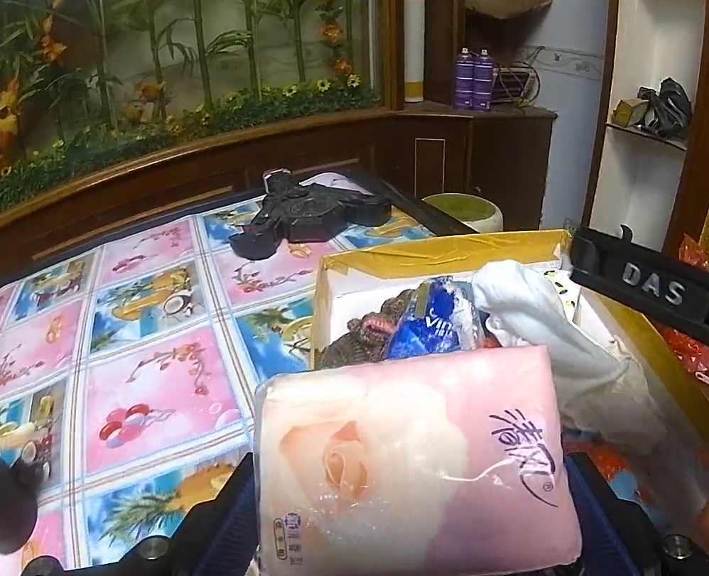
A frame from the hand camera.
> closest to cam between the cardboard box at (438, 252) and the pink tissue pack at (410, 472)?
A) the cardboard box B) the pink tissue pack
B
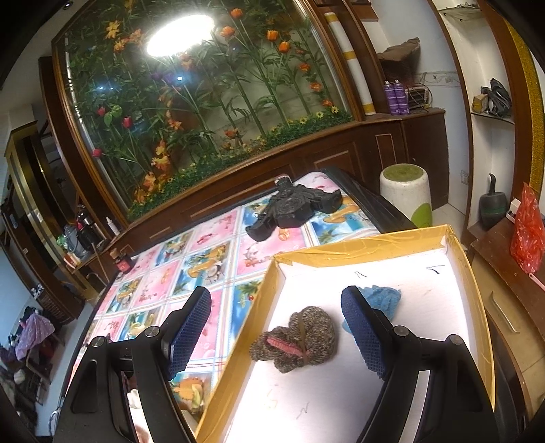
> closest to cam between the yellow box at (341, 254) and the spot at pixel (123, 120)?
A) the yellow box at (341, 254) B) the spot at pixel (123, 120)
A
